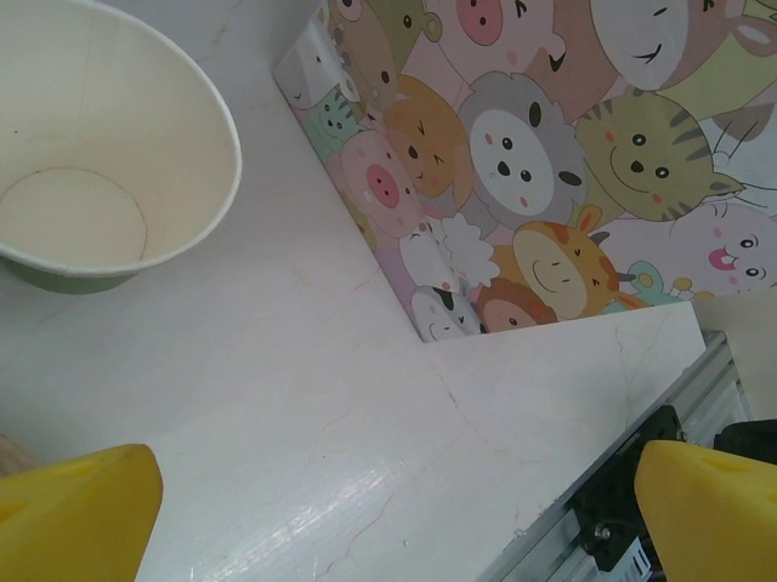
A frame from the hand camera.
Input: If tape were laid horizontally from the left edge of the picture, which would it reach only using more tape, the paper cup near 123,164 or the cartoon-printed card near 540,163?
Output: The cartoon-printed card
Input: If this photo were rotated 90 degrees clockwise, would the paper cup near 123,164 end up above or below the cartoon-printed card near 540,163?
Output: Above
